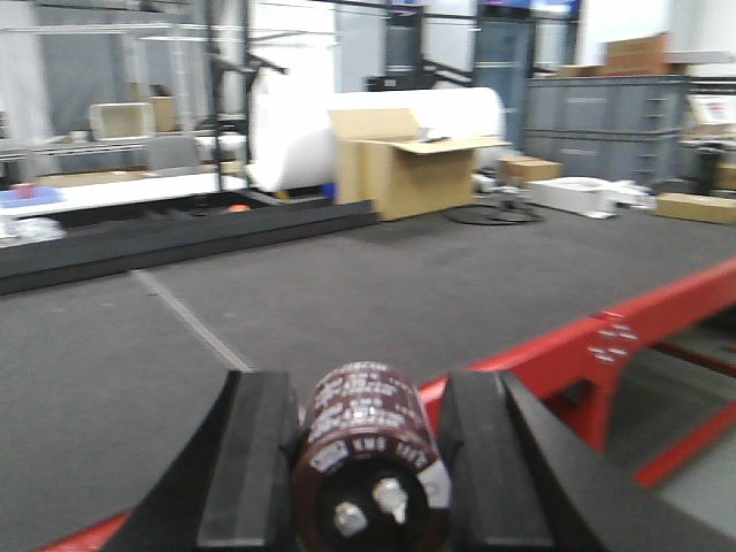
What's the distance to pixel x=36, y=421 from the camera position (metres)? about 0.782 metres
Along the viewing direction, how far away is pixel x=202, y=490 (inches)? about 3.2 inches
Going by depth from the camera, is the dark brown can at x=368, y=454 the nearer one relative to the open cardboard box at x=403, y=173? yep
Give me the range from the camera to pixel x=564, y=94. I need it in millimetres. about 2093 millimetres
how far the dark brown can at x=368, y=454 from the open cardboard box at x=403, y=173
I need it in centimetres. about 157.2 centimetres
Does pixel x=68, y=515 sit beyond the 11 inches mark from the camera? yep
